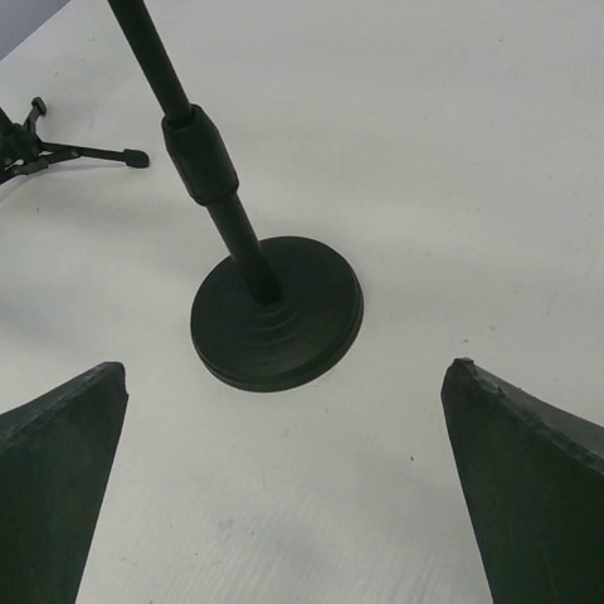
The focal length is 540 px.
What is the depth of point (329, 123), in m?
0.450
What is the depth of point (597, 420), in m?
0.261
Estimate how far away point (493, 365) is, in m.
0.291
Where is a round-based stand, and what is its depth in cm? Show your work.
Pixel: (267, 346)
Edges: (199, 353), (356, 277)
Size in the image = sqrt((356 - 199)^2 + (353 - 277)^2) = 174 px
True size ≈ 10.7 cm
Distance = focal length * true size / size in the image = 540 * 10.7 / 174 = 33.2 cm
